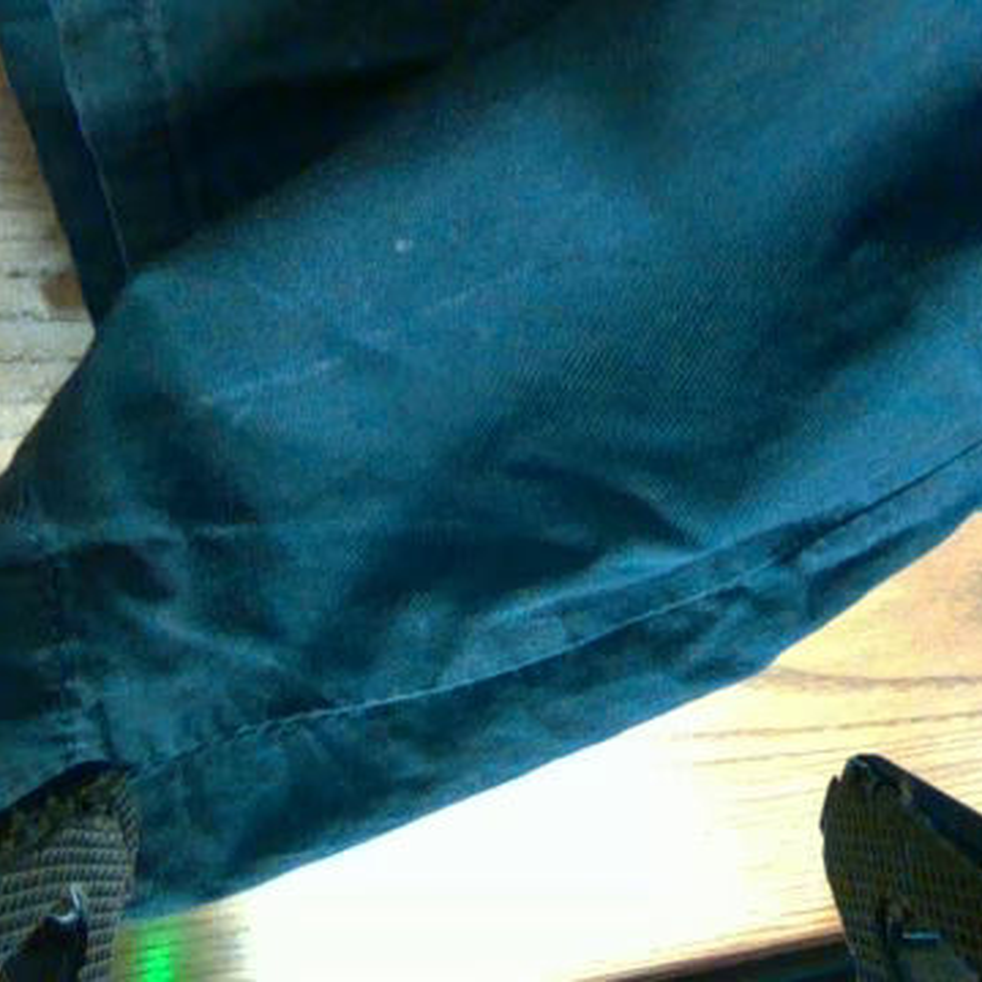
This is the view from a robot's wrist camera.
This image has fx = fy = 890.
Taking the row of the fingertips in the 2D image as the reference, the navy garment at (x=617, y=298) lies above it.
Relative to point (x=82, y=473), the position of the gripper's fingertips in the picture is lower.
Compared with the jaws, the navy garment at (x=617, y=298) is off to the right.
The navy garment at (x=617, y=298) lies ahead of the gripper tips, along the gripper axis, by 2.3 in.
